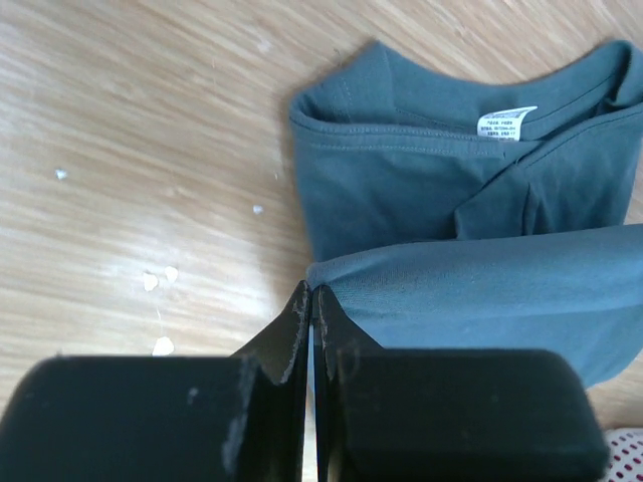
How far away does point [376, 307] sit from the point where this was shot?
16.7 centimetres
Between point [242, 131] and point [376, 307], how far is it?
9.6 centimetres
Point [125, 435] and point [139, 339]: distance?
18.6 centimetres
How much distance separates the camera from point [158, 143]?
16.3 centimetres
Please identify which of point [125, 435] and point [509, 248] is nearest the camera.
point [125, 435]
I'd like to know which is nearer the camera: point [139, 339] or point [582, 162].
point [139, 339]
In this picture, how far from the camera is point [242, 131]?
17.3 centimetres
